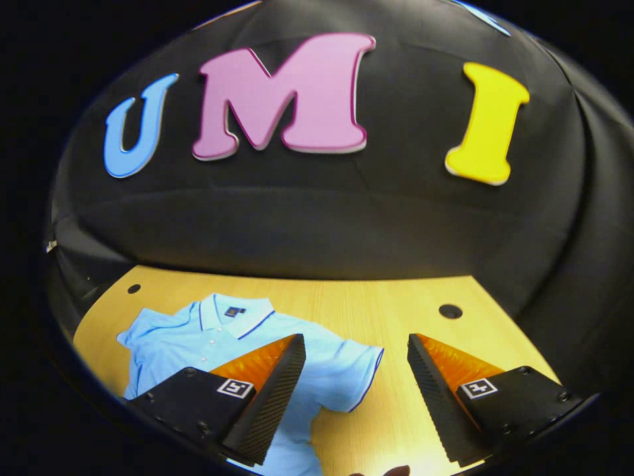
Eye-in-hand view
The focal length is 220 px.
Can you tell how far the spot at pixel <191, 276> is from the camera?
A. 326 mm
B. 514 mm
B
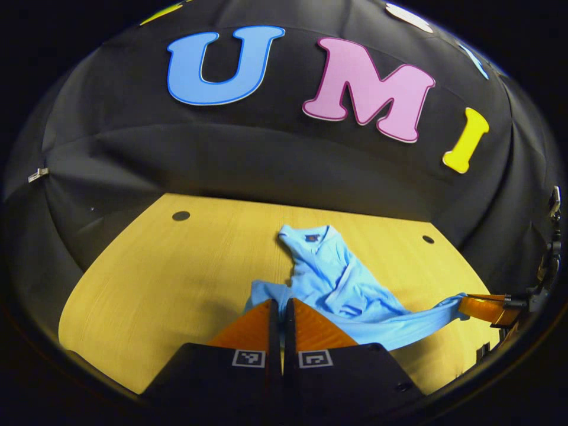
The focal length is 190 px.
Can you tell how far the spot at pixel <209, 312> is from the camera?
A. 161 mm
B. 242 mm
B
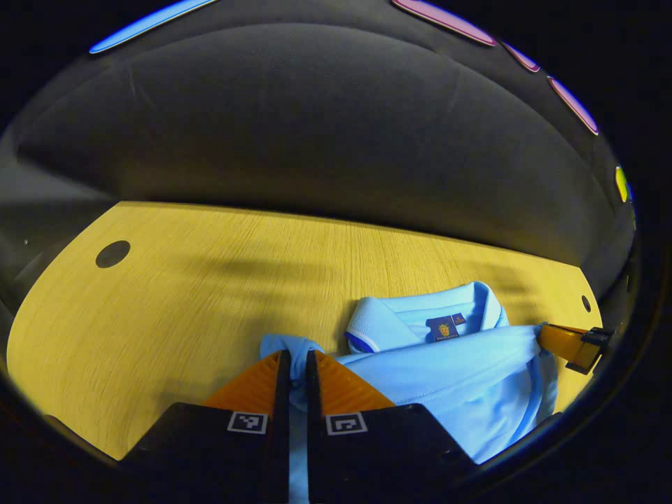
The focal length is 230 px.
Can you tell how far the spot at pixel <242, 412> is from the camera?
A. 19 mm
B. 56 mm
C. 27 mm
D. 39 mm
B
